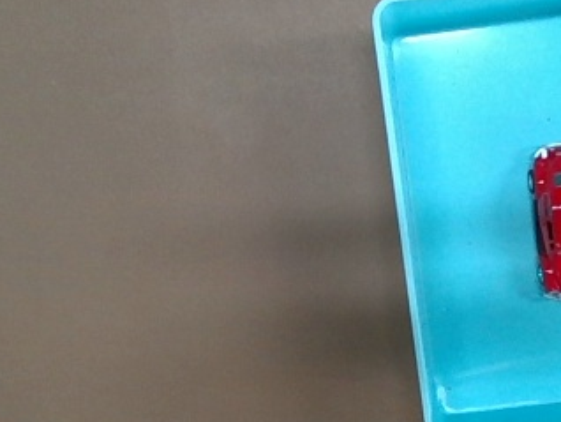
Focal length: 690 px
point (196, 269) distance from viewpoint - 537 mm
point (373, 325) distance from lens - 523 mm
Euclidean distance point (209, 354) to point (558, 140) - 313 mm
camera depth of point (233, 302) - 536 mm
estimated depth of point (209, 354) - 545 mm
